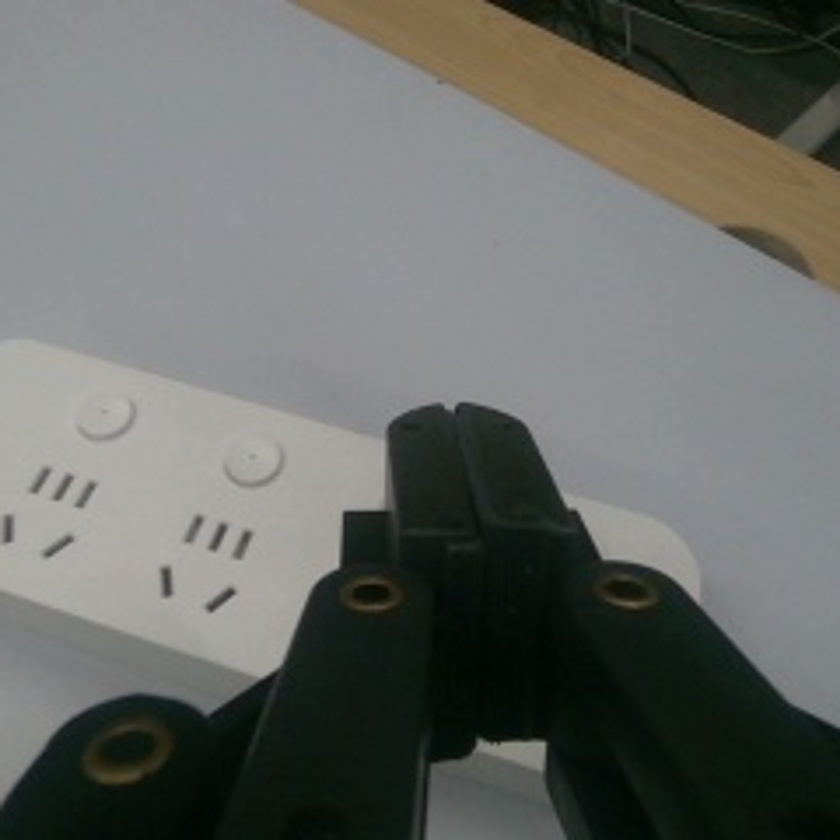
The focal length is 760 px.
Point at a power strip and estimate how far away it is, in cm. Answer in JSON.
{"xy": [117, 498], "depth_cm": 18.6}
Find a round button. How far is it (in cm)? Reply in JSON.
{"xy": [257, 456], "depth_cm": 19.3}
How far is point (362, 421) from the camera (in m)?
0.24
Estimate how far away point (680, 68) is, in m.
1.56
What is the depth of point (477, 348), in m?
0.26
